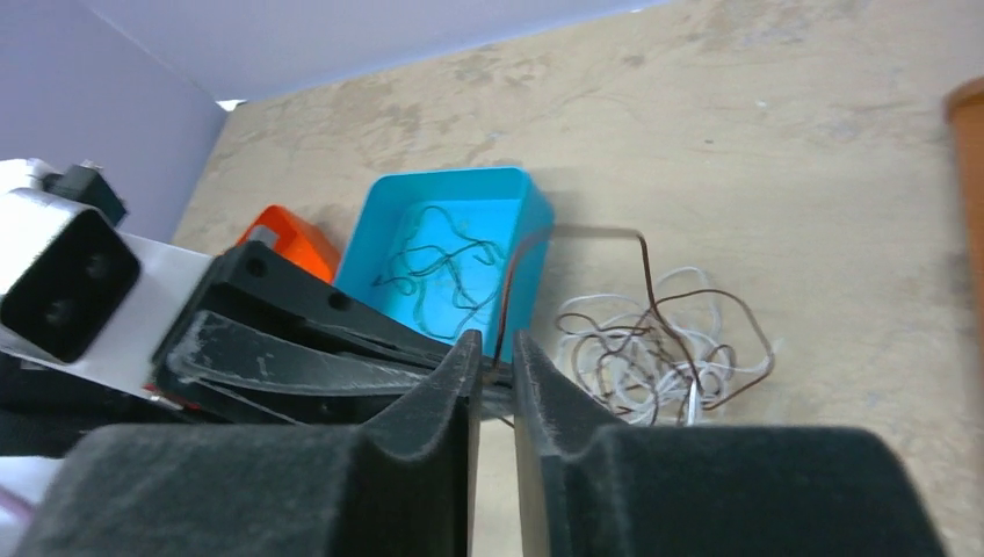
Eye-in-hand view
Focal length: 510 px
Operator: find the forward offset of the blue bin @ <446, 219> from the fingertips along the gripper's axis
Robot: Roughly 11.8in
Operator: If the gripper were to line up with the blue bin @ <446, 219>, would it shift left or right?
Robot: Left
